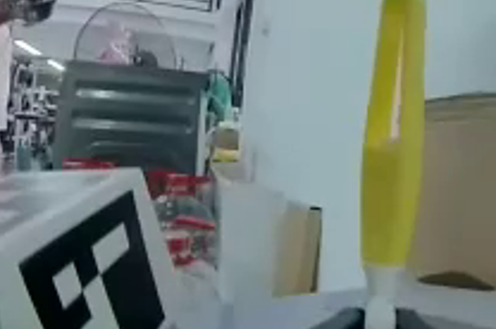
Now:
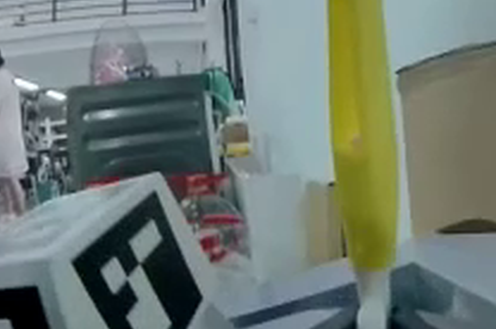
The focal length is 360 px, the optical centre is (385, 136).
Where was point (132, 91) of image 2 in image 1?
[131, 77]
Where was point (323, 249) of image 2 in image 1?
[293, 276]
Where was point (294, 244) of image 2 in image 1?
[265, 263]
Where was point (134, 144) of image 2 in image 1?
[122, 129]
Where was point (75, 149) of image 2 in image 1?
[61, 122]
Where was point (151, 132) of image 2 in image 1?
[141, 121]
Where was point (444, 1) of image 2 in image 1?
[462, 45]
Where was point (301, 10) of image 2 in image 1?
[315, 30]
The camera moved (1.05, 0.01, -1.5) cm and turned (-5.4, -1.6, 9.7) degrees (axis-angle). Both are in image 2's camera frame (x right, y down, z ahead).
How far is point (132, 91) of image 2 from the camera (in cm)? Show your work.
Same point in image 1: (131, 77)
Lens distortion: too large to triangulate
Depth by eye ≈ 104.2 cm
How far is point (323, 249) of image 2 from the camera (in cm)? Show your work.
Same point in image 1: (293, 276)
Lens distortion: too large to triangulate
Depth by eye ≈ 99.1 cm
